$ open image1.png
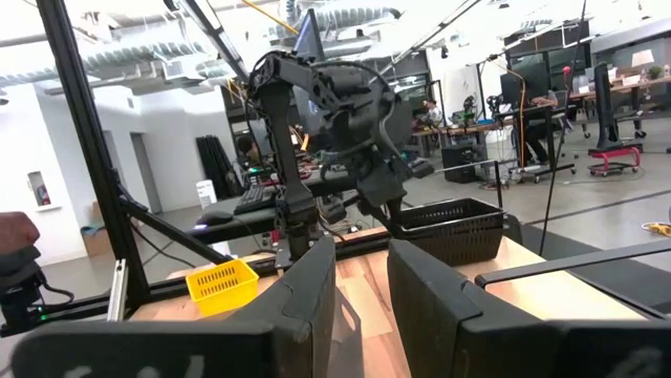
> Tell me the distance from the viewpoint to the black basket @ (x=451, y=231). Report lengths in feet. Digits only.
1.8
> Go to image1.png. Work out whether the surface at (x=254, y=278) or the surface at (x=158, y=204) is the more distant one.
surface at (x=158, y=204)
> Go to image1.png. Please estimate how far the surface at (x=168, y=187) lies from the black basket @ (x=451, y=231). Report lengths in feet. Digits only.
17.2
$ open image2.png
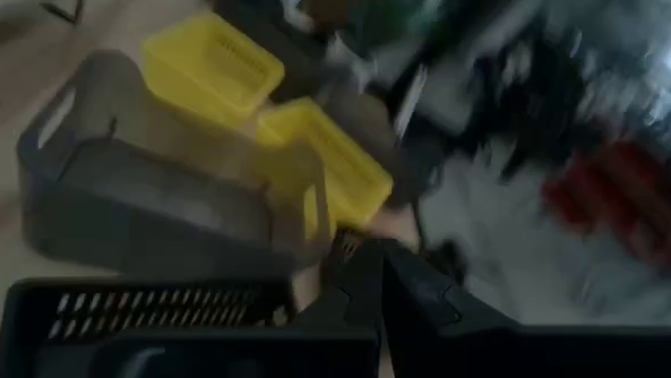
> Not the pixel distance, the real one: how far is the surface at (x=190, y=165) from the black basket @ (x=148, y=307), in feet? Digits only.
0.6
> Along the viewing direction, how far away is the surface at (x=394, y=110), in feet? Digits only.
2.5
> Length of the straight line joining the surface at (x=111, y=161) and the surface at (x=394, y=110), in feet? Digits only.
1.9
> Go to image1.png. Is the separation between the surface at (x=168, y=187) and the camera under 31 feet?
Yep
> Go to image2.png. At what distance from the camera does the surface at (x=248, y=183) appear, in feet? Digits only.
1.3
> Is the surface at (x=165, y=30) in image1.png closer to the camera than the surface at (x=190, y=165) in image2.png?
Nope
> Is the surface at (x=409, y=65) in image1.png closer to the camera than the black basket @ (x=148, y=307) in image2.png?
Nope
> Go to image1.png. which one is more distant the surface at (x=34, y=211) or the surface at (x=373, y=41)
surface at (x=373, y=41)
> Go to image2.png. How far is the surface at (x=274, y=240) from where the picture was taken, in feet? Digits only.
1.2
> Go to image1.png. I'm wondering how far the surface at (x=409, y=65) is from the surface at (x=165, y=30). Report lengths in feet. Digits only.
10.7
